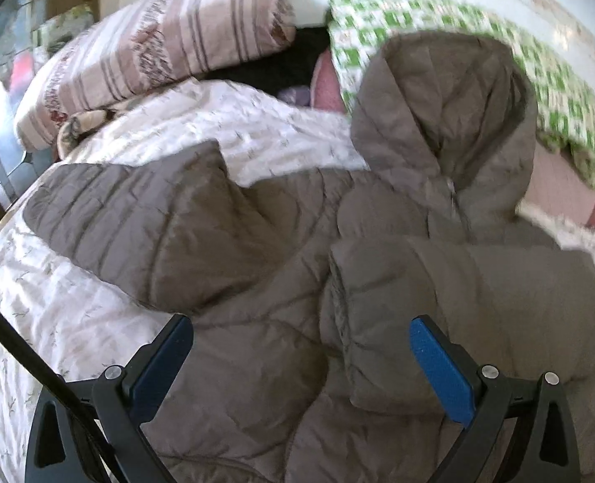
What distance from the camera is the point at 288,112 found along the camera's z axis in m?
0.39

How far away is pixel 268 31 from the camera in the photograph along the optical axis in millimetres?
343

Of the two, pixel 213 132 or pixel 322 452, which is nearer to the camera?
pixel 322 452

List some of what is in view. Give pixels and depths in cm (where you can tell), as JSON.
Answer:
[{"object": "green checked pillow", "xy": [554, 89]}, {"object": "grey-brown quilted hooded jacket", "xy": [262, 360], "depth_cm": 14.2}, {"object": "striped pillow", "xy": [158, 48], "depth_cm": 31.9}, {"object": "white printed quilt", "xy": [75, 318]}]

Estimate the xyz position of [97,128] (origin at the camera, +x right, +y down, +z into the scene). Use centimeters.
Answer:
(-42.2, -23.7, 37.4)

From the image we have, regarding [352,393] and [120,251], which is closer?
[352,393]

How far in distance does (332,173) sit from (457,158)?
20.1cm

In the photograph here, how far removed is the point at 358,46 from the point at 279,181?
260 millimetres

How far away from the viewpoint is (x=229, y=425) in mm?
111

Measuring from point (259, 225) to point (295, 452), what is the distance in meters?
0.18

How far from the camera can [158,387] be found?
0.07 metres

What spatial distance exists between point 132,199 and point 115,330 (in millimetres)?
128

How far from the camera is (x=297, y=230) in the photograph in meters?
0.23

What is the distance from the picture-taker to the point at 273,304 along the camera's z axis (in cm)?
17.2

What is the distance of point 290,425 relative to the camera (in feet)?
0.38

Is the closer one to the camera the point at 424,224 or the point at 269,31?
the point at 424,224

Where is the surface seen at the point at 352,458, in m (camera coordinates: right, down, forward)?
(0.030, 0.121, 0.102)

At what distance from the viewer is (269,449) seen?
105mm
